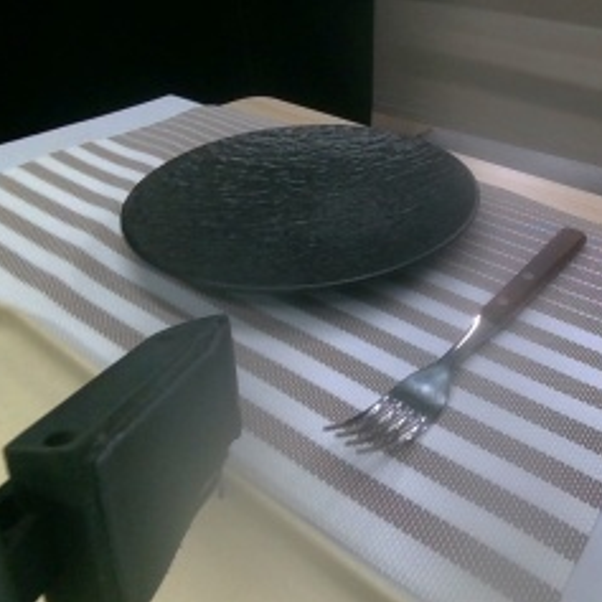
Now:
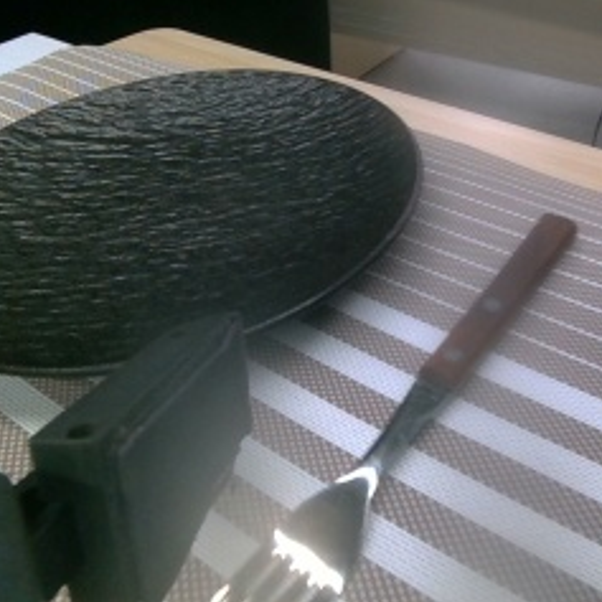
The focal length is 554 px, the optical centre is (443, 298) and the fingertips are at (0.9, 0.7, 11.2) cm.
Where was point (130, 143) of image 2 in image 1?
[265, 170]
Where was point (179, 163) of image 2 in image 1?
[301, 185]
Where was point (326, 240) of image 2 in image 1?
[410, 234]
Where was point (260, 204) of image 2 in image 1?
[361, 212]
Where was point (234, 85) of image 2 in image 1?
[337, 135]
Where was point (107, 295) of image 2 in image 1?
[267, 259]
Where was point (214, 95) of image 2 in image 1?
[323, 141]
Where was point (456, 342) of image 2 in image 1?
[505, 294]
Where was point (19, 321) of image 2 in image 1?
[214, 267]
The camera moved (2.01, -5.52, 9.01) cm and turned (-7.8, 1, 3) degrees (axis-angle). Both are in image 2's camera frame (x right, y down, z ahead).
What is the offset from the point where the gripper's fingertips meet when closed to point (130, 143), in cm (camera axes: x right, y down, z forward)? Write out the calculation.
Match in image 1: (265, 170)
Lens distortion: small
Without the rotation = (265, 170) rotated by (7.8, -1, -3) degrees = (238, 97)
Disparity in x = 238 - 130 = 108 px
Pixels from centre = 238 - 443 = -205 px
Depth = (focal length * move right - pixels from centre * move ahead) / disparity = (554 * 2.01 - (-205) * 9.01) / 108 = (1113.54 - (-1847.05)) / 108 = 2960.59 / 108 = 27.4 cm
Right of the camera: about -15.6 cm
Down from the camera: about -7.8 cm
Offset = (right, down, depth) - fingertips = (-15.6, -7.8, 27.4) - (0.9, 0.7, 11.2) = (-16.5, -8.5, 16.2) cm
Between the fingers? no
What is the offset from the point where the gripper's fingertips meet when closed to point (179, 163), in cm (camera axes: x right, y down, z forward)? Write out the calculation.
Match in image 1: (301, 185)
Lens distortion: small
Without the rotation = (301, 185) rotated by (7.8, -1, -3) degrees = (277, 111)
Disparity in x = 277 - 179 = 98 px
Pixels from centre = 277 - 443 = -166 px
Depth = (focal length * move right - pixels from centre * move ahead) / disparity = (554 * 2.01 - (-166) * 9.01) / 98 = (1113.54 - (-1495.66)) / 98 = 2609.2 / 98 = 26.6 cm
Right of the camera = (x - centre x) * depth / focal length = (179 - 443) * 26.6 / 554 = -12.7 cm
Down from the camera = (y - centre y) * depth / focal length = (163 - 298) * 26.6 / 554 = -6.5 cm
Offset = (right, down, depth) - fingertips = (-12.7, -6.5, 26.6) - (0.9, 0.7, 11.2) = (-13.6, -7.2, 15.4) cm
Between the fingers? no
